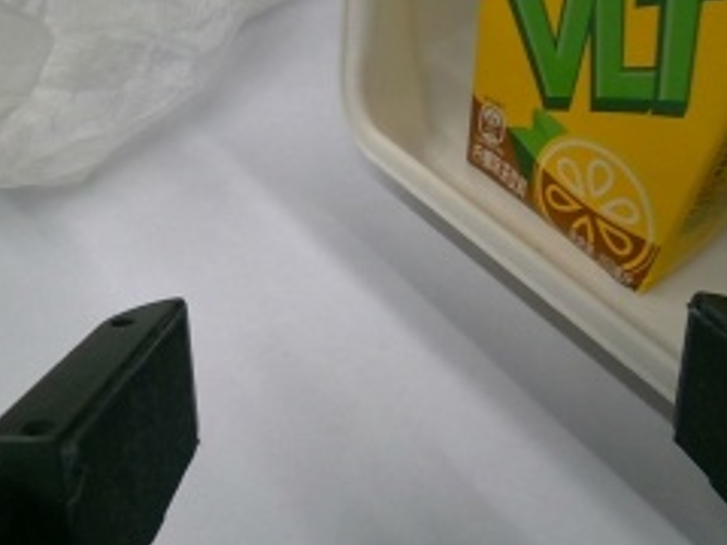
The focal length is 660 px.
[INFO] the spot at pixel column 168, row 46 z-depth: 20 cm
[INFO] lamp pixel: not in view
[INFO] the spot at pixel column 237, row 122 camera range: 21 cm
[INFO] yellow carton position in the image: column 646, row 74
